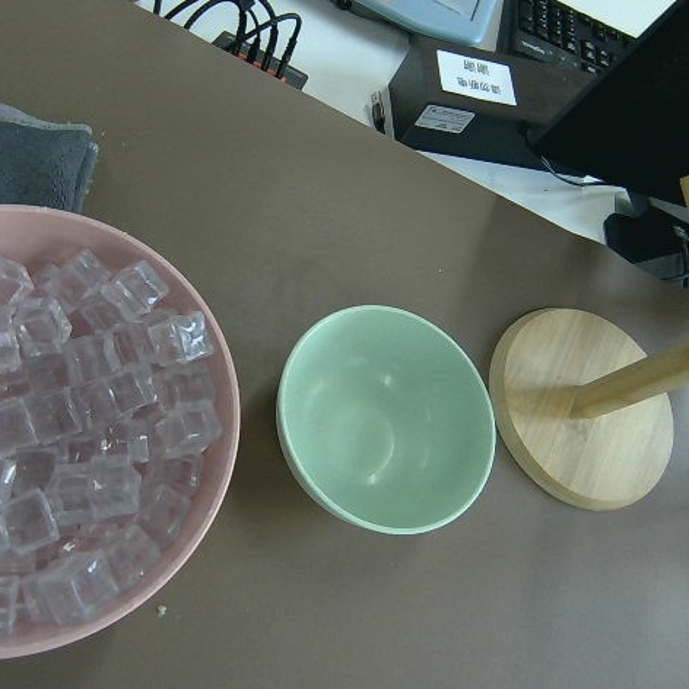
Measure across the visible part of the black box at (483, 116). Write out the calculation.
Real span ≈ 10.1 cm
Edges: (474, 158), (497, 54)
Span in the image = √((497 - 474)² + (158 - 54)²) = 107 px
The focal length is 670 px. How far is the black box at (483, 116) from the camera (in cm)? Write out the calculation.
Depth = focal length × real span / span in the image = 670 × 10.1 / 107 = 63.2 cm
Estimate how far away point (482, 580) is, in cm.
42.6
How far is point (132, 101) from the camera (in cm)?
48.1
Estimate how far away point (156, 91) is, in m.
0.491
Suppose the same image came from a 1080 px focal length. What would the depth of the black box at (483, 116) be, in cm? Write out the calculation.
Depth = focal length × real span / span in the image = 1080 × 10.1 / 107 = 101.9 cm
